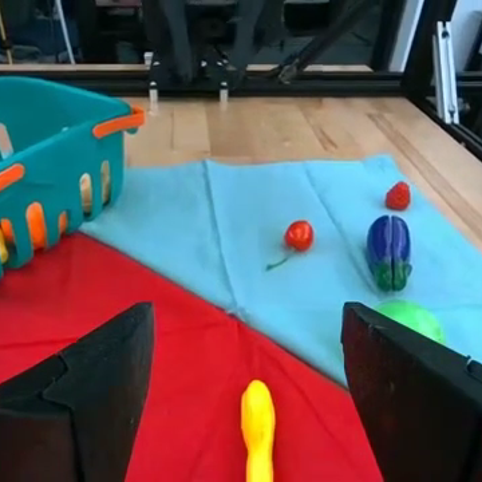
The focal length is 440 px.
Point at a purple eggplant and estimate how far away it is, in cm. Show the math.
Position in the image: (387, 243)
Edges: (367, 254), (408, 252)
Apparent size = sqrt((408 - 367)^2 + (254 - 252)^2) = 41 px
Physical size: about 3.0 cm
Distance = focal length * physical size / apparent size = 440 * 3.0 / 41 = 32.2 cm
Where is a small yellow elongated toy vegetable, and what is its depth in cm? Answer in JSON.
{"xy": [256, 402], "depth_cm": 23.4}
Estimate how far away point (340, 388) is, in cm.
25.5
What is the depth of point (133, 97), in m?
0.663
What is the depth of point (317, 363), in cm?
26.9
